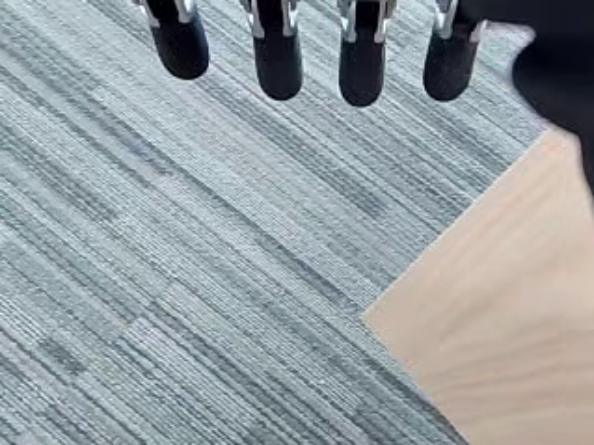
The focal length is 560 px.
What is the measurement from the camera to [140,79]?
0.68 meters

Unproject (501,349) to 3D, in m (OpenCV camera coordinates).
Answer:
(0.141, 0.087, 0.380)

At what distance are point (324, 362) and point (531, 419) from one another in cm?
22.5

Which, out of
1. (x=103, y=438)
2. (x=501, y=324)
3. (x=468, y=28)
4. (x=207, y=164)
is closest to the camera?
(x=468, y=28)

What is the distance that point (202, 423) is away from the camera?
536mm

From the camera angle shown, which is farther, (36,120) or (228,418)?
(36,120)

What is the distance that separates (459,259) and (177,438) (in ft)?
1.05

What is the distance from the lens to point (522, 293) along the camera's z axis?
1.092ft

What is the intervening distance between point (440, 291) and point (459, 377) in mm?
94

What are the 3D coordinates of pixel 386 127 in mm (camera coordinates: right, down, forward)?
(116, -124, 714)

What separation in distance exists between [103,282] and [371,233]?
290 mm

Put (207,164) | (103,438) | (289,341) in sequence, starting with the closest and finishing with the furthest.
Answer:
(103,438), (289,341), (207,164)

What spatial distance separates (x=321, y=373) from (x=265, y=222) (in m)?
0.17

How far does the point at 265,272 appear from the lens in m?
0.61

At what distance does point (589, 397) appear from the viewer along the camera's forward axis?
0.34 metres

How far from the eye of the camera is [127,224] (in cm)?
60.3

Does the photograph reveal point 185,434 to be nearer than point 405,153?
Yes

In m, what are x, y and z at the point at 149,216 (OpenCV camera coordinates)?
(-0.155, -0.007, 0.610)

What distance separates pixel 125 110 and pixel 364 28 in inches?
21.67

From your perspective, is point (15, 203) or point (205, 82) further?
point (205, 82)

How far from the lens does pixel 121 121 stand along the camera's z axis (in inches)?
25.61

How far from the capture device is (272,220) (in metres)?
0.63

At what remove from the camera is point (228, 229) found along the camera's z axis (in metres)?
0.62
